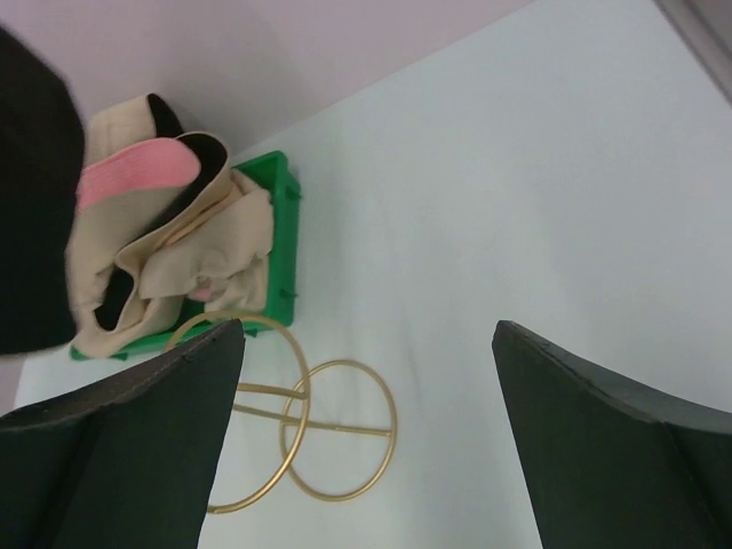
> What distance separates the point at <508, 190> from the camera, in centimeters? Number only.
49.1
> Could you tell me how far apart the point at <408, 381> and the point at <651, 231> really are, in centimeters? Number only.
27.2
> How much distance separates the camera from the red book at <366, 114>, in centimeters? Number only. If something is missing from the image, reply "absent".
absent
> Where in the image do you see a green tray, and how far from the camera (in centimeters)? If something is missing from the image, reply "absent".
<286, 217>, 58.0 cm
